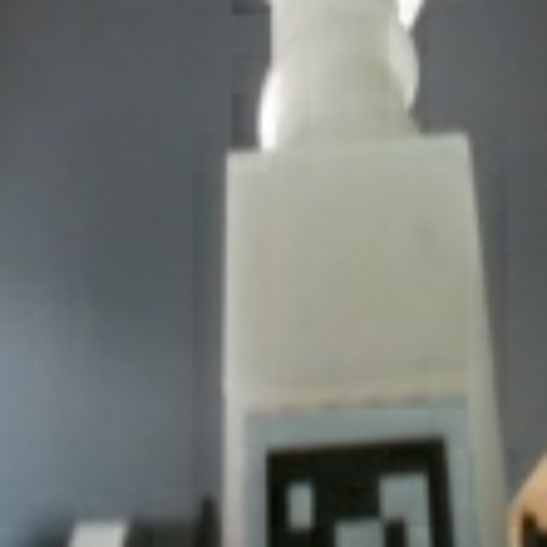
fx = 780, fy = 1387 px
Distance of the surface at (36,278) relative to the surface at (332,524)? 9.1 inches.
The surface at (332,524) — depth? 3.0 inches.
What's the camera depth reading for the surface at (41,352)? 12.1 inches.
Need depth of the surface at (273,460) from the camera. 3.1 inches.
For this image, determine the depth of the surface at (514,130). 10.3 inches.
Please report the distance between the lens and the surface at (140,81). 9.8 inches.
Give me the direct distance from the surface at (140,81) to the surface at (27,224). 2.2 inches.
Distance of the surface at (27,224) from the lens? 10.8 inches.
